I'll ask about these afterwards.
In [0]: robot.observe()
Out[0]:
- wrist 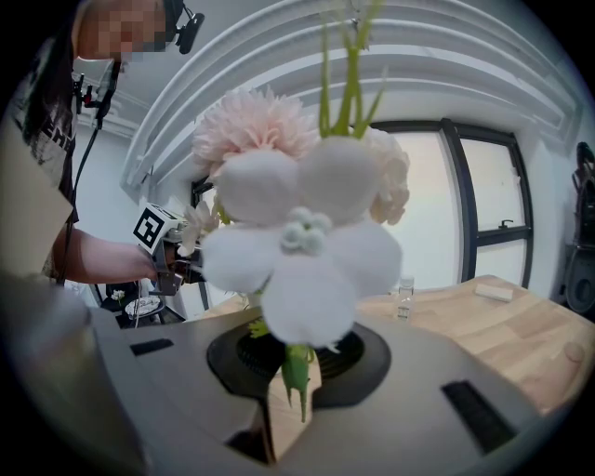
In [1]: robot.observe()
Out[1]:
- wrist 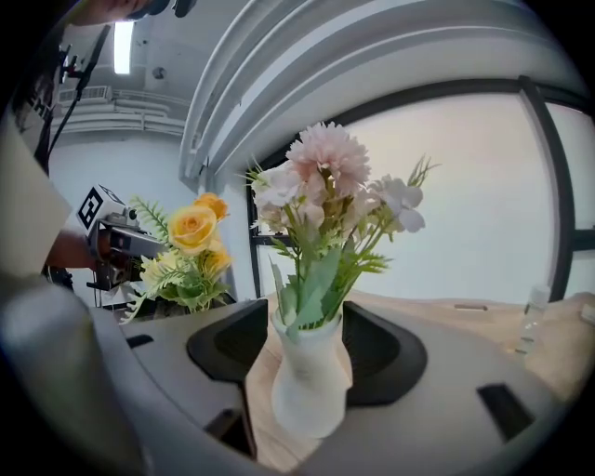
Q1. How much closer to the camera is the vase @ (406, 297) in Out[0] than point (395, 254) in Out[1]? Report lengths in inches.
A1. 16.3 inches

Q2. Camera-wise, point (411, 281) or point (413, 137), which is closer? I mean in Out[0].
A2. point (411, 281)

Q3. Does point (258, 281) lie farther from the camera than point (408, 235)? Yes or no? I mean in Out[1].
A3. yes

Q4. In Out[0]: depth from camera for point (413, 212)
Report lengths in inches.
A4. about 31.0 inches

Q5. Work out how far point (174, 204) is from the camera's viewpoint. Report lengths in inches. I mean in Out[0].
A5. about 51.7 inches

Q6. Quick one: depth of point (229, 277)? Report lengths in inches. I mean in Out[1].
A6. about 66.5 inches

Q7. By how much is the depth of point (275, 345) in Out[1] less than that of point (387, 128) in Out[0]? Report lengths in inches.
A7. 18.8 inches

